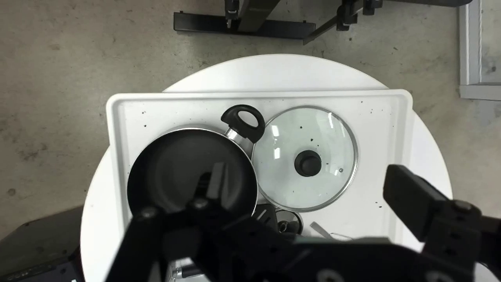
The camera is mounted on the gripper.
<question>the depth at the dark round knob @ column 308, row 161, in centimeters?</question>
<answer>64.1 centimeters</answer>
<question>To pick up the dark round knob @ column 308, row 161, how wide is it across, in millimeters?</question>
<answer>60 millimeters</answer>
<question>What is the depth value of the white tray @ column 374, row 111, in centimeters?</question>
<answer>65.5 centimeters</answer>
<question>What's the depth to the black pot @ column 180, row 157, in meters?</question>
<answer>0.655 meters</answer>
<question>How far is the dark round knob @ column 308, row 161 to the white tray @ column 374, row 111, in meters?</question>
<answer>0.191 meters</answer>
